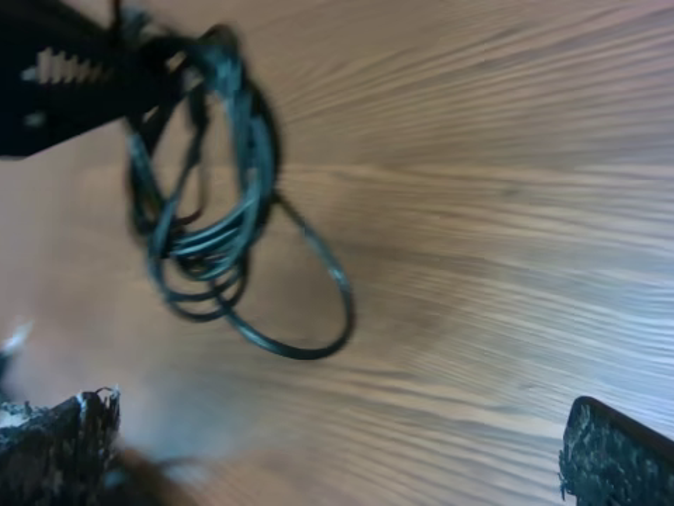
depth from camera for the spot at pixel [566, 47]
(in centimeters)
32.7
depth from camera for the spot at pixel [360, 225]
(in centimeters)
40.4
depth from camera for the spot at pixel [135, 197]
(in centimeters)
23.8
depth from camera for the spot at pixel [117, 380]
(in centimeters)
59.0
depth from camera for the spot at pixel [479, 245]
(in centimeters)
32.8
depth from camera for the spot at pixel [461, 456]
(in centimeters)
29.5
